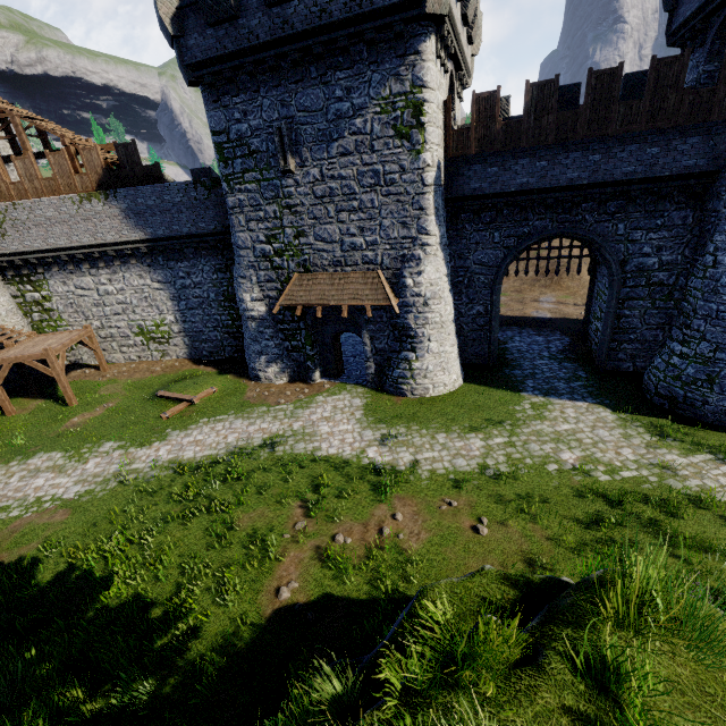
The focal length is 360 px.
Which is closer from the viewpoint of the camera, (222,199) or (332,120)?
(332,120)

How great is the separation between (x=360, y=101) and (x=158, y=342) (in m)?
18.2

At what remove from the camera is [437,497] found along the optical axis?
11352 mm

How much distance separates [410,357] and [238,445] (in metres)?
8.33

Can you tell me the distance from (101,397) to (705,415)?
27.9 m

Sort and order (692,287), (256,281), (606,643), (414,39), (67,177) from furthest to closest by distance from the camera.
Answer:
(67,177), (256,281), (692,287), (414,39), (606,643)

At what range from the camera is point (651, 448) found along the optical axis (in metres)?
12.4

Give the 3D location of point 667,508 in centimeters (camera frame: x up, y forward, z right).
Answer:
(-400, 995, 835)

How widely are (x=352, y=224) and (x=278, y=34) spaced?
693 cm

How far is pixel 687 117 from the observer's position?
1275 centimetres

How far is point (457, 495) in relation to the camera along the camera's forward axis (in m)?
11.4

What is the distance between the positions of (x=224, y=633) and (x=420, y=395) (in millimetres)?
11507

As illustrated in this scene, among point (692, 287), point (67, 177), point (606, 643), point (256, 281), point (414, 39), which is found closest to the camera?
point (606, 643)

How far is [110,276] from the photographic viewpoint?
21625 mm

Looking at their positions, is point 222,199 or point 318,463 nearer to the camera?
point 318,463

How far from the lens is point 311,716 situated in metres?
4.73

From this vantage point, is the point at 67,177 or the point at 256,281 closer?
the point at 256,281

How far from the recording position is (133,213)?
64.1 feet

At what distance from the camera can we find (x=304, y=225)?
16375 mm

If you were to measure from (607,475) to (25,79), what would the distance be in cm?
12066

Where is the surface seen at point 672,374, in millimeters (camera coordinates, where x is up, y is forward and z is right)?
(-462, 14070, 11982)

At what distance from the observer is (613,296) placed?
16.2 m

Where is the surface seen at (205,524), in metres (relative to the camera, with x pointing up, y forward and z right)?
(-5.01, 11.25, -4.87)
